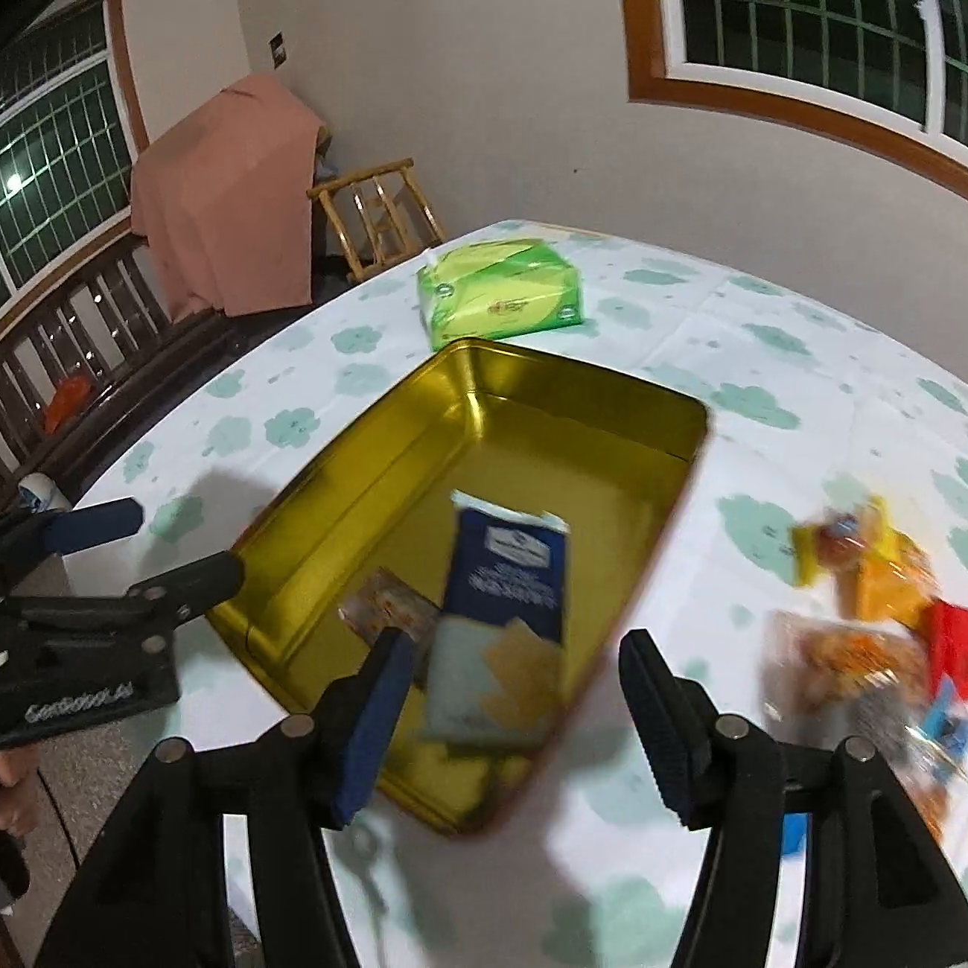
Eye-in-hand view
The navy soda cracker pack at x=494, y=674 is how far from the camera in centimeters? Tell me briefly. Somewhere near 17.4 cm.
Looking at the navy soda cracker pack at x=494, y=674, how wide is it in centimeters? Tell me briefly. 5.4 cm
